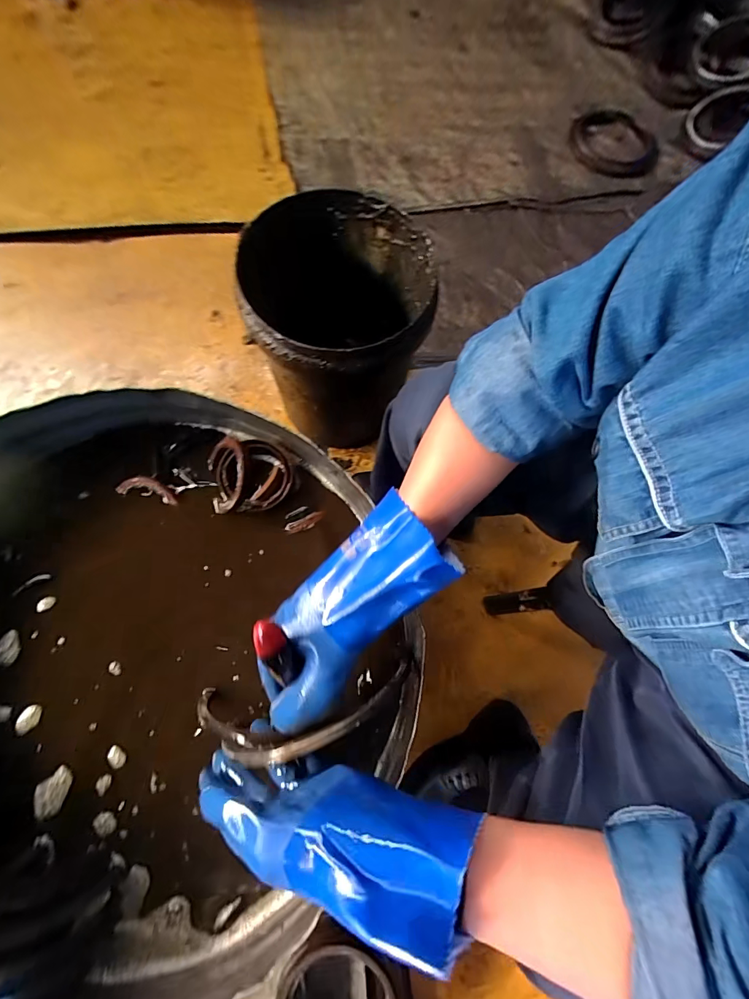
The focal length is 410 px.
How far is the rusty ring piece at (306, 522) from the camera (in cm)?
49.3
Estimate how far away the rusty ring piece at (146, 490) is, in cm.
49.6
